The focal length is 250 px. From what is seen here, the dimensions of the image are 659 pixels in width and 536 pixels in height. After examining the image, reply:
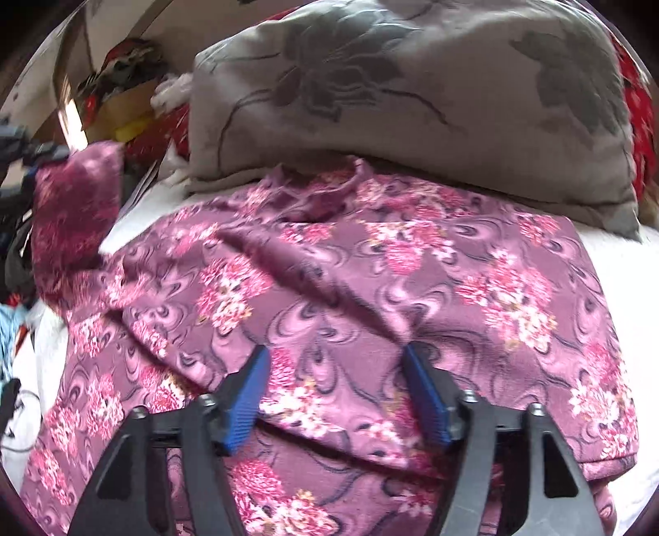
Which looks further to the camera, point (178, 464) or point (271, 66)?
point (271, 66)

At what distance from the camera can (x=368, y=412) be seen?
3.81 inches

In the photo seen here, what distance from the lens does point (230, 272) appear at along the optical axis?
0.16 metres

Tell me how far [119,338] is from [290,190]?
0.642ft

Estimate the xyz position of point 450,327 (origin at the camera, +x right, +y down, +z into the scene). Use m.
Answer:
(0.056, 0.022, 0.111)

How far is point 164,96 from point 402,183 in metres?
0.68

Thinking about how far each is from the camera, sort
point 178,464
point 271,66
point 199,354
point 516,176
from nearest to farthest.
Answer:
point 178,464 < point 199,354 < point 516,176 < point 271,66

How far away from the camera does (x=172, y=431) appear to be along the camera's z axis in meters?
0.06

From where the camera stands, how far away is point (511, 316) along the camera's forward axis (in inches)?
4.24

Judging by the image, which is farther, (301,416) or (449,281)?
(449,281)

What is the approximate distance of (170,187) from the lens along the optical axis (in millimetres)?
439

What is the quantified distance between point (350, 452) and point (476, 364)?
0.07 meters

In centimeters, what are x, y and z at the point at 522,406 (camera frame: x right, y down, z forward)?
(8.6, 5.7, 8.1)

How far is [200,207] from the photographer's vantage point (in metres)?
0.24

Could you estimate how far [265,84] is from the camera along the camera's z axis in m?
0.22

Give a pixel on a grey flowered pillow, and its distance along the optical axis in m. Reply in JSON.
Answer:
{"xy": [412, 103], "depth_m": 0.171}

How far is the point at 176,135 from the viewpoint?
18.67 inches

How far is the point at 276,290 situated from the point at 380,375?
0.244ft
